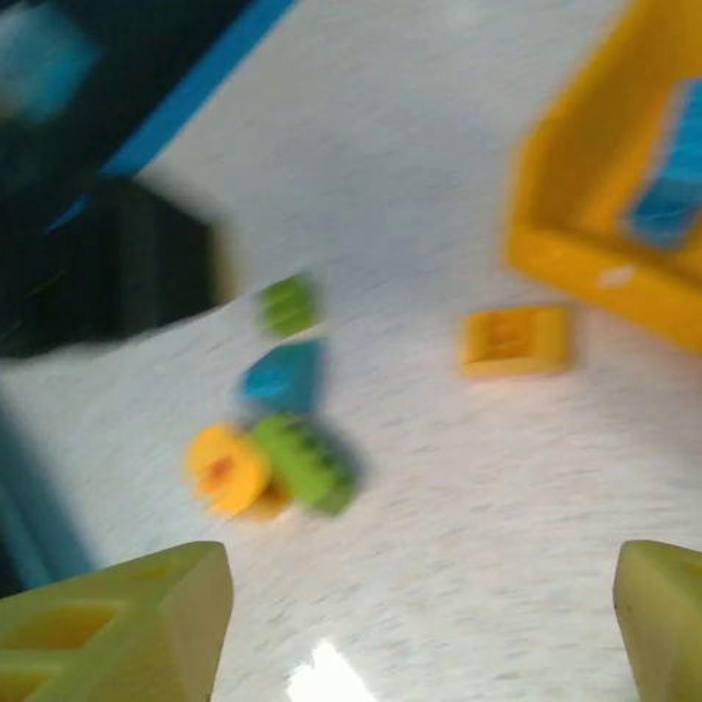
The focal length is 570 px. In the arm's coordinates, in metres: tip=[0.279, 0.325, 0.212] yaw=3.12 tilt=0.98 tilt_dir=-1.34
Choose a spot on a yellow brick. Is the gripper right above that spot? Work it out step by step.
Yellow brick: at (519, 340)
Where the gripper would land: (572, 620)
Gap right in the image ≈ -0.008 m
Gap up in the image ≈ 0.135 m
Image right, in the arm's axes = (cos(yaw), sin(yaw)) = (cos(3.12), sin(3.12)) = (-1.000, 0.022)
Image up, in the arm's axes = (-sin(yaw), cos(yaw)) = (-0.022, -1.000)
Move = gap right · image right + gap up · image up = -0.008 · (-1.000, 0.022) + 0.135 · (-0.022, -1.000) = (0.005, -0.135) m
New position = tip + move = (0.279, 0.325) + (0.005, -0.135) = (0.284, 0.190) m
Distance to move = √(0.005² + (-0.135)²) = 0.135 m
Lined up (within 0.02 m)? 0.135 ≥ 0.02, so no
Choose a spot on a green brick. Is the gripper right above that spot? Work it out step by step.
Green brick: at (288, 300)
Where the gripper would land: (572, 620)
Gap right in the image ≈ -0.155 m
Gap up in the image ≈ 0.193 m
Image right, in the arm's axes = (cos(yaw), sin(yaw)) = (cos(3.12), sin(3.12)) = (-1.000, 0.022)
Image up, in the arm's axes = (-sin(yaw), cos(yaw)) = (-0.022, -1.000)
Move = gap right · image right + gap up · image up = -0.155 · (-1.000, 0.022) + 0.193 · (-0.022, -1.000) = (0.151, -0.196) m
New position = tip + move = (0.279, 0.325) + (0.151, -0.196) = (0.430, 0.129) m
Distance to move = √(0.151² + (-0.196)²) = 0.247 m
Lined up (within 0.02 m)? 0.247 ≥ 0.02, so no
